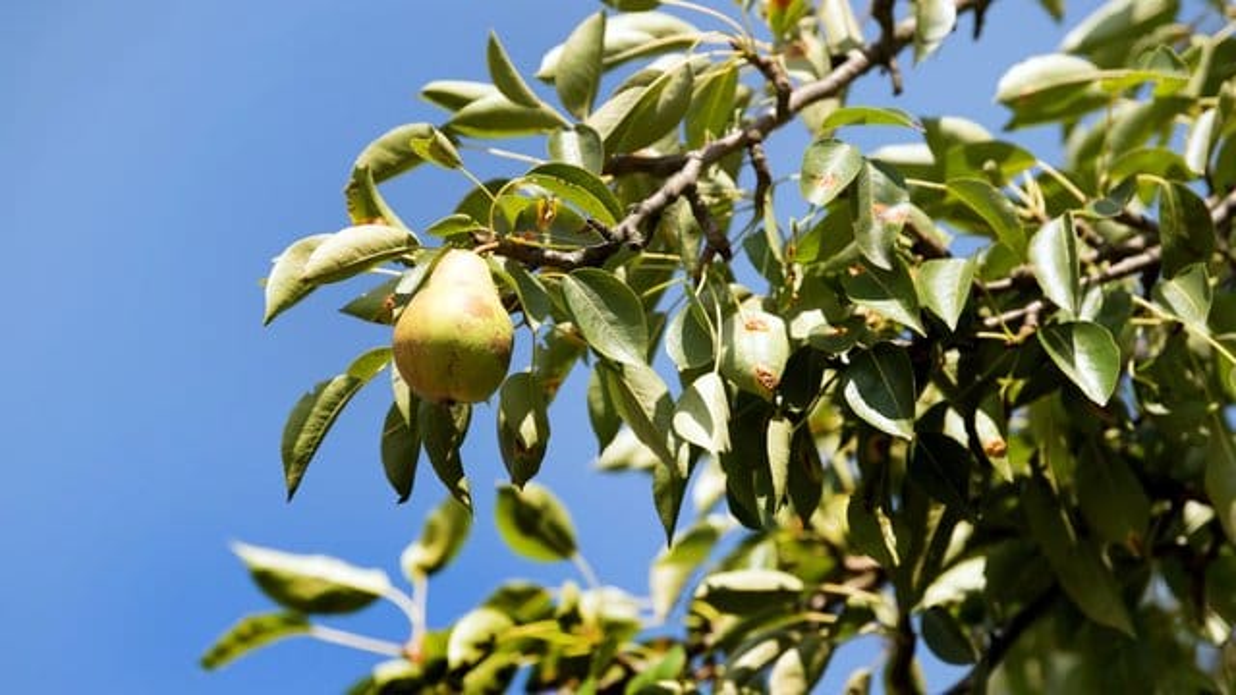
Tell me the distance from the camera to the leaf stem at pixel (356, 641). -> 46.6 in
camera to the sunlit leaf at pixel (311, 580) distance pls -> 46.6 in
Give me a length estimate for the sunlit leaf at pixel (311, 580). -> 3.1 in
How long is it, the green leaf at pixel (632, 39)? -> 2.8 in
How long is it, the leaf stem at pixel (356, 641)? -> 1.9 in
